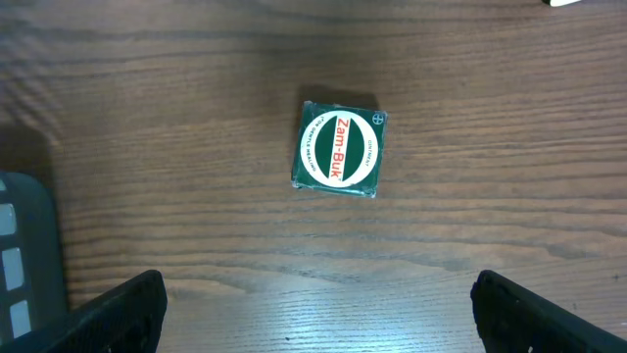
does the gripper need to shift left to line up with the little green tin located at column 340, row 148 no
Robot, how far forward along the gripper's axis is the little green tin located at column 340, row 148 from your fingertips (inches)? approximately 5.7 in
